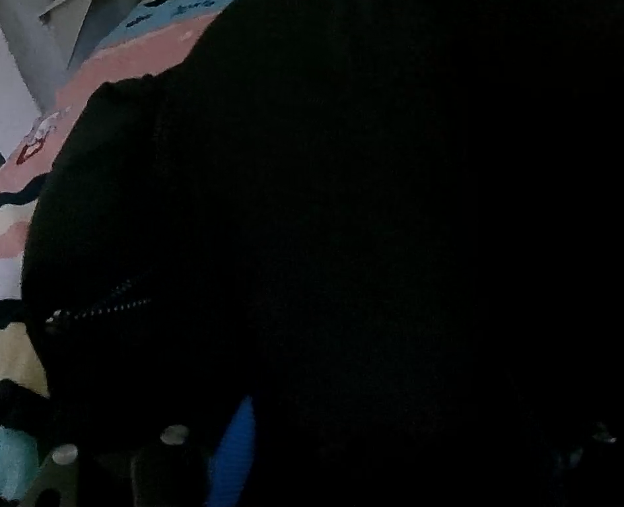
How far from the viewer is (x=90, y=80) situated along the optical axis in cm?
60.7

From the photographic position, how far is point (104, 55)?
0.729 meters

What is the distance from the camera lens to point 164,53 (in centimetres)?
56.7

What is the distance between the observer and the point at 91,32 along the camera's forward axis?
105.1cm

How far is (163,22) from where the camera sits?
31.14 inches

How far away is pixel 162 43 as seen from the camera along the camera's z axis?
0.623 metres

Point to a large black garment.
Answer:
(459, 198)
